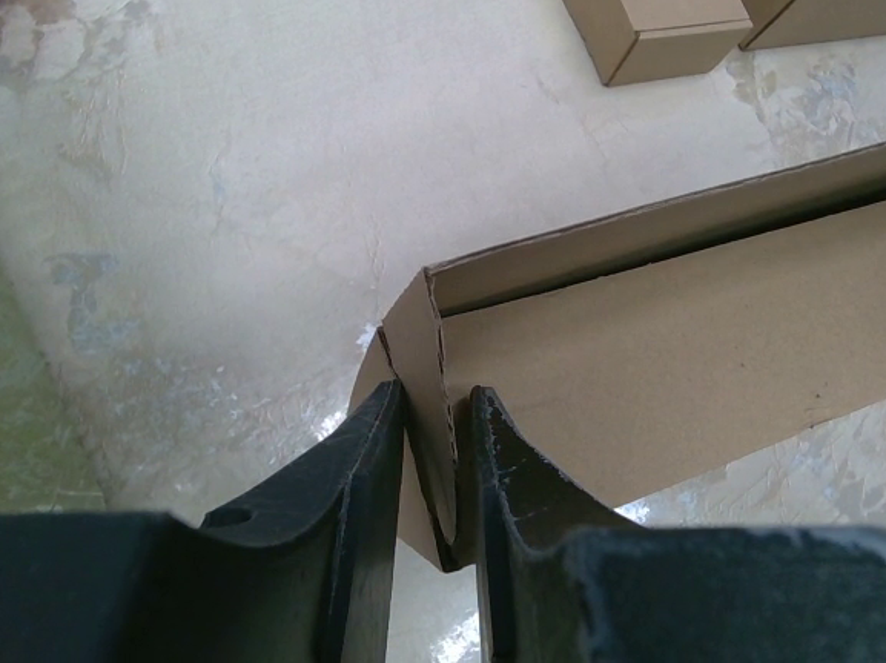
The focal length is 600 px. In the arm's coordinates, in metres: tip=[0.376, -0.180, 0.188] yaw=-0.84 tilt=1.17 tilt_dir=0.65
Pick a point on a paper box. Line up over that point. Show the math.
Paper box: pixel (661, 341)
Going straight down, the gripper lands at: (437, 398)
Gap right in the picture ≈ 0.063 m
Gap up in the picture ≈ 0.018 m
Picture right, in the arm's axes = (cos(yaw), sin(yaw)) = (cos(-0.84), sin(-0.84)) = (0.667, -0.745)
Picture up, in the arm's axes = (-sin(yaw), cos(yaw)) = (0.745, 0.667)
Move = gap right * picture right + gap up * picture up = 0.063 * (0.667, -0.745) + 0.018 * (0.745, 0.667) = (0.055, -0.035) m
Target = tip + move = (0.376, -0.180) + (0.055, -0.035) = (0.431, -0.215) m
Distance to move = sqrt(0.055^2 + (-0.035)^2) = 0.065 m
Lined up before moving (within 0.02 m)? 0.065 >= 0.02, so no
